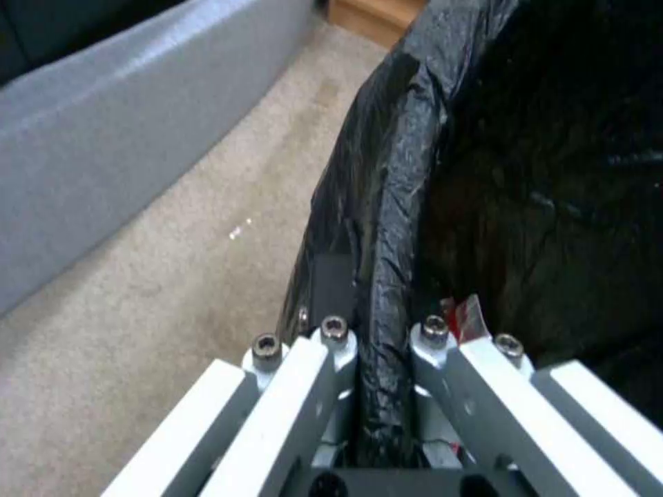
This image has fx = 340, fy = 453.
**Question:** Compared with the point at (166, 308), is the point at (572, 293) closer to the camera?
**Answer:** yes

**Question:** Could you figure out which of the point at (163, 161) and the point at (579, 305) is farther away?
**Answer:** the point at (163, 161)

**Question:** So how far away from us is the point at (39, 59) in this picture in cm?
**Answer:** 34.6 cm

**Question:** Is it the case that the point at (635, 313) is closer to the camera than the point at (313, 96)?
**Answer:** yes

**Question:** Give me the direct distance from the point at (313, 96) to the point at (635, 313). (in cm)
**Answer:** 62.5 cm

